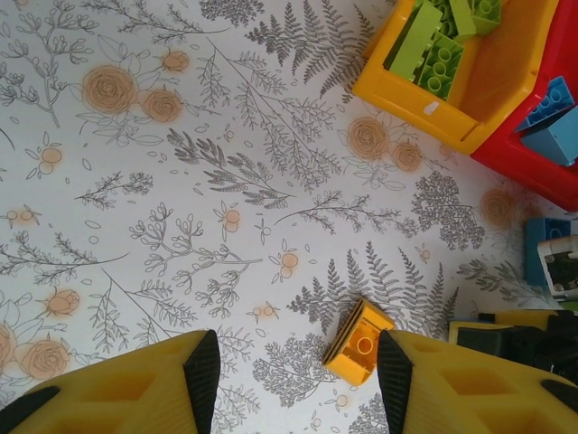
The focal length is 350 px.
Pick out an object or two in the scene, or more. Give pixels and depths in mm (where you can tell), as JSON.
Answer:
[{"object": "yellow-orange lego", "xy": [358, 344], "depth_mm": 272}, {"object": "blue lego", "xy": [534, 262]}]

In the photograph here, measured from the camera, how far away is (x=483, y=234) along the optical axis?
1.091 feet

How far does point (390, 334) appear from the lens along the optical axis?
0.275ft

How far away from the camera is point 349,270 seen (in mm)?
298

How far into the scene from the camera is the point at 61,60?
10.44 inches

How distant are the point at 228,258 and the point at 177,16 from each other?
0.204m

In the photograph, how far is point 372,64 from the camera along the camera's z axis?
27.1 cm

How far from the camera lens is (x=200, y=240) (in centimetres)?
27.4

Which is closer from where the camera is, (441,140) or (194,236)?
(194,236)

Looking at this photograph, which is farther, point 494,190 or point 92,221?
point 494,190

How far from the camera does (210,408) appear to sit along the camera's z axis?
0.088 m

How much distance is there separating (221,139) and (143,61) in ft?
0.288

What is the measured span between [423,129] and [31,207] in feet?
1.023

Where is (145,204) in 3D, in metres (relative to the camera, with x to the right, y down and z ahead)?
(-0.112, -0.010, 0.268)

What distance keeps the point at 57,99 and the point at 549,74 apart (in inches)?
14.81

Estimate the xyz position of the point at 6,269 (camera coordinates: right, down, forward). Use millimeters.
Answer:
(-199, 36, 243)

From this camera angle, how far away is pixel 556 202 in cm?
32.2

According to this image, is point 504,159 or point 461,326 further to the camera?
point 504,159
